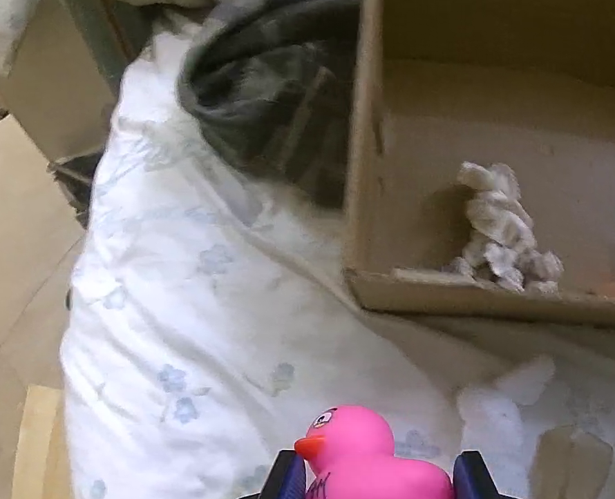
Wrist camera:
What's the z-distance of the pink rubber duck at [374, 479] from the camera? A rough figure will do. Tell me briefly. Approximately 9 cm.
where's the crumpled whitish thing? it's inside the cardboard box, near the box's front edge.
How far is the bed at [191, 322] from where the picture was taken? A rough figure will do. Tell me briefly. It's roughly 23 cm from the lens.
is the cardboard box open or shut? it's open, you can see right inside it.
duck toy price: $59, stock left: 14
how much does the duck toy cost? the duck toy costs $59.
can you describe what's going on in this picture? a gripper is holding a pink rubber duck above a white sheet with a pale blue flower pattern. there's a cardboard box on the sheet with a crumpled whitish thing inside, and some dark grey-green fabric lies beside it. a tan floor shows along the left edge.
